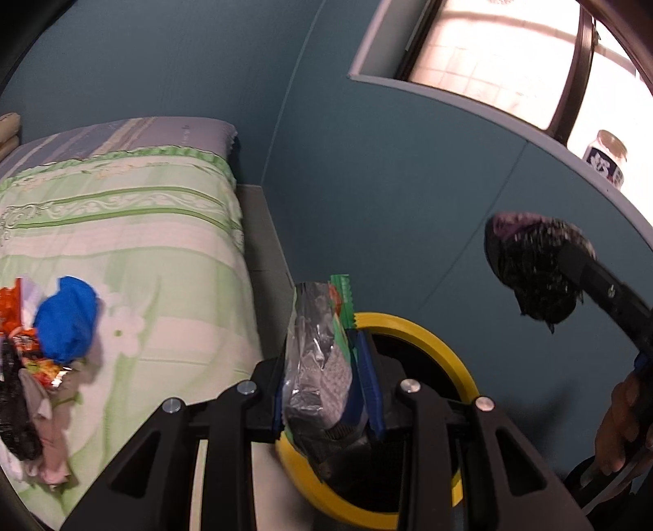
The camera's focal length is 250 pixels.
In camera coordinates, pixel (240, 124) has a depth of 130.5 cm.
The range from the camera to pixel (215, 265) is 34.1 cm.
The camera's distance to pixel (336, 239) is greater than its distance to pixel (130, 277) by 50.8 cm.
Relative to the camera, pixel (150, 215) sits at a depth of 34.3 cm.
